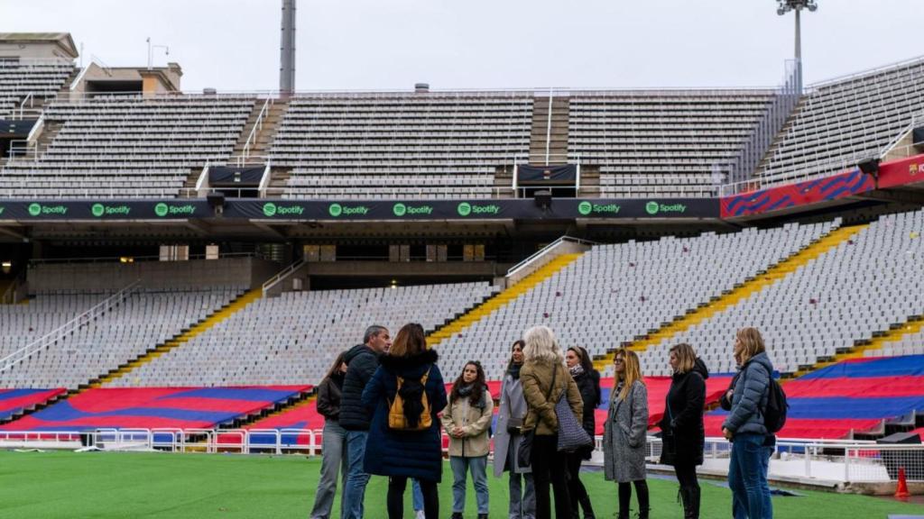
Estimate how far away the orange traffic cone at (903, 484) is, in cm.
1305.5
